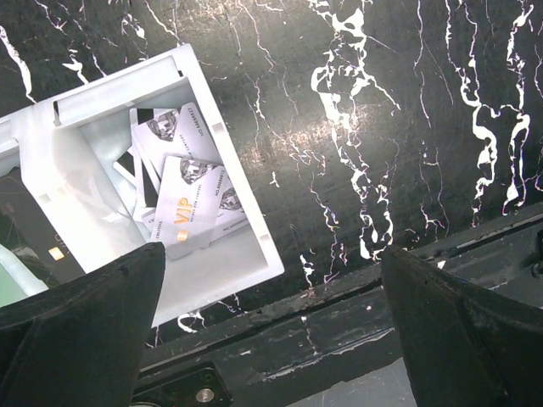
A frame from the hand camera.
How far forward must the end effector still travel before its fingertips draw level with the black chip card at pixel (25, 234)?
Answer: 9.5cm
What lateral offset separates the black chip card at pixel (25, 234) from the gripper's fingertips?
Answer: 20.7cm to the left
